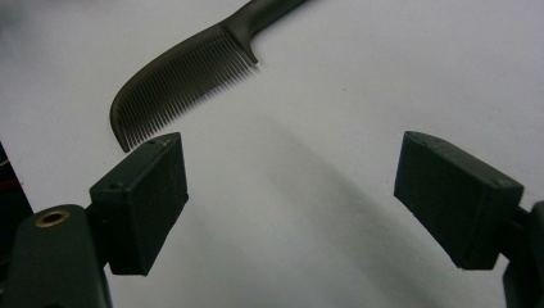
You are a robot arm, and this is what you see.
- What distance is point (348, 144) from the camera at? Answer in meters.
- 0.148 meters.
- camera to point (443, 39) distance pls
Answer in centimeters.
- 16.0 centimeters.
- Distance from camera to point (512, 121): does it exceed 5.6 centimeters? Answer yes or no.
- Yes.
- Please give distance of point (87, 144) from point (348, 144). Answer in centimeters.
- 17.2 centimeters.
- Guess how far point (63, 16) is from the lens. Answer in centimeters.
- 26.5 centimeters.
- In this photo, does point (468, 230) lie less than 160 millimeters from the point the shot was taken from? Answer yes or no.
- Yes.
